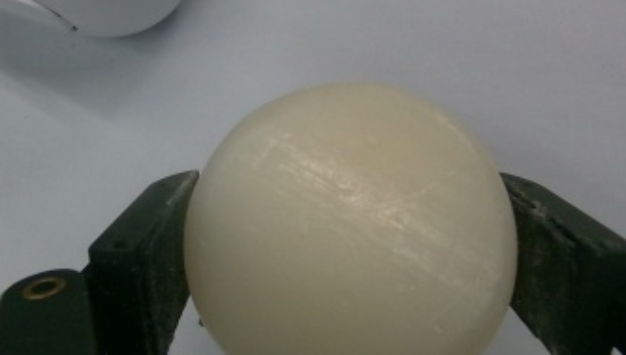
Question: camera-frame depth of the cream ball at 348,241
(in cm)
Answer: 7.3

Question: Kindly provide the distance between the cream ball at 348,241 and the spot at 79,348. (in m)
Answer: 0.044

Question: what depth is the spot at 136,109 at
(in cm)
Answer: 17.8

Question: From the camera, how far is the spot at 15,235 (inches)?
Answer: 6.4

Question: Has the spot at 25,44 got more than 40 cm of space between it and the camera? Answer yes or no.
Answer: no

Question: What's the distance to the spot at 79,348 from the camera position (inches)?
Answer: 2.1

